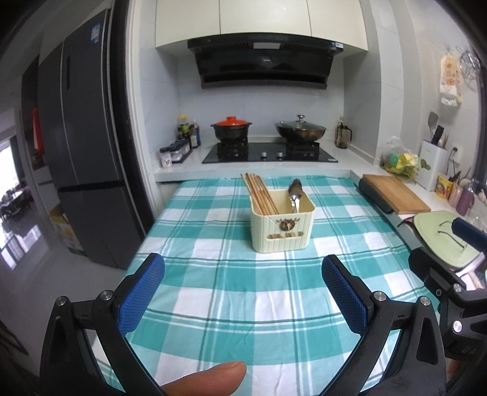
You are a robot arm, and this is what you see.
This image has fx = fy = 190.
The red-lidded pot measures 20 cm across.
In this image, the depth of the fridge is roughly 79 cm.
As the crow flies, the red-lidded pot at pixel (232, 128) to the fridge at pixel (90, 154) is 85 cm.
